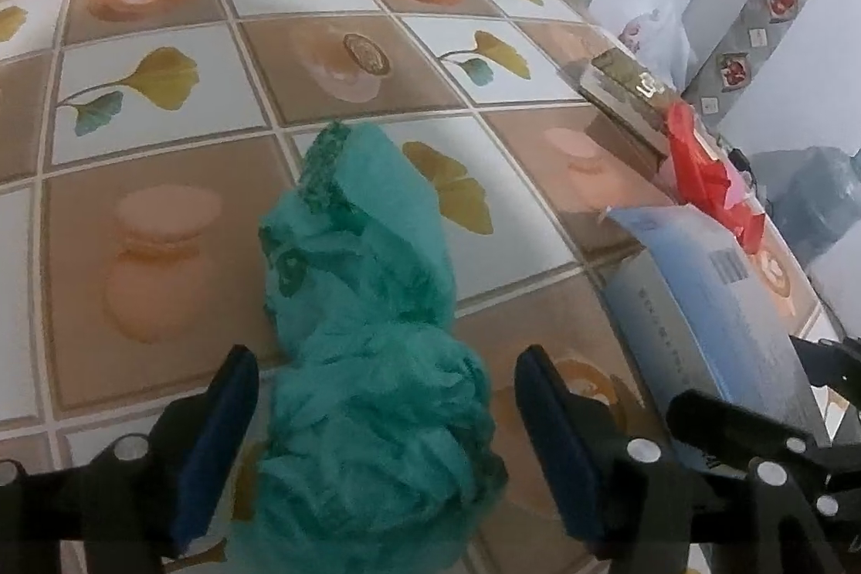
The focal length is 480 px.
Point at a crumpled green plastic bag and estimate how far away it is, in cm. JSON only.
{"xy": [374, 377], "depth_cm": 9.9}
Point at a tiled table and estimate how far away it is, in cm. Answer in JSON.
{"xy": [72, 261], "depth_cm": 13.6}
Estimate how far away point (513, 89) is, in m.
0.257
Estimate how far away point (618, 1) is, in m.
1.139
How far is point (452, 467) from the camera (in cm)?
9.3
